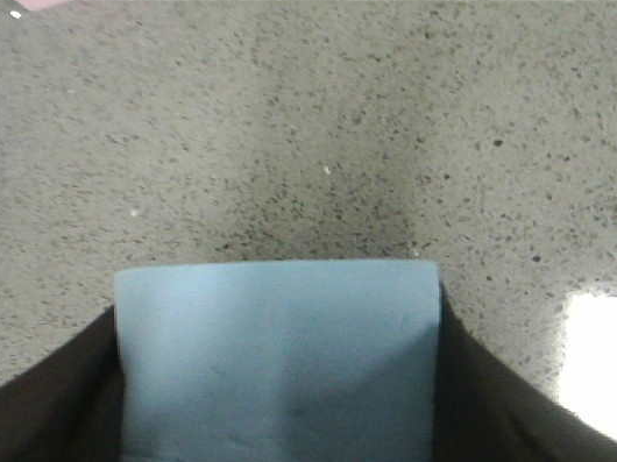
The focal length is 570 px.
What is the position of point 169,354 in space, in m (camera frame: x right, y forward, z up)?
(-0.024, 0.099, -0.021)

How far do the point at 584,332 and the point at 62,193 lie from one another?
0.233m

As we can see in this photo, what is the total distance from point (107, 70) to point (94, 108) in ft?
0.068

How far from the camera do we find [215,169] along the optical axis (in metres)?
0.256

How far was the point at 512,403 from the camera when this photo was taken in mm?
81

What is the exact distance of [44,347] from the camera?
0.259 m

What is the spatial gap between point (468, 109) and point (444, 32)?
3.7cm

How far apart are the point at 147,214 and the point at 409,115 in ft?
0.409

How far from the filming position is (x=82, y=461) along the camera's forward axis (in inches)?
3.32

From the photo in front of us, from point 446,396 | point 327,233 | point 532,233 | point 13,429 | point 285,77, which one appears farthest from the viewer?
point 285,77

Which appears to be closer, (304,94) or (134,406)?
(134,406)

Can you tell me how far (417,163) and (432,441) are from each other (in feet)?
0.487

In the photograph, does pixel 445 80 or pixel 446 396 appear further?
pixel 445 80

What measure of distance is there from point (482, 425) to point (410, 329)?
0.022 meters

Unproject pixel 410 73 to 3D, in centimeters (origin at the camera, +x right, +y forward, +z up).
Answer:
(4.3, 24.1, 6.6)

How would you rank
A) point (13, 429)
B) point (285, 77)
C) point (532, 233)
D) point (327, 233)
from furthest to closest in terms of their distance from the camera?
point (285, 77) > point (327, 233) > point (532, 233) > point (13, 429)

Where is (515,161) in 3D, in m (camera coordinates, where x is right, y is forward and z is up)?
(0.079, 0.222, 0.027)

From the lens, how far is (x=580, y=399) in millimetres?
200

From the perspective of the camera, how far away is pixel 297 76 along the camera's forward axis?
0.836 feet

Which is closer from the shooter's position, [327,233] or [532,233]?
[532,233]

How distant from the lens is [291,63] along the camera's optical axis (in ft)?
0.844

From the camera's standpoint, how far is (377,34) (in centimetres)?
24.9

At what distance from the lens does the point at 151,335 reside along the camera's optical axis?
0.099 m
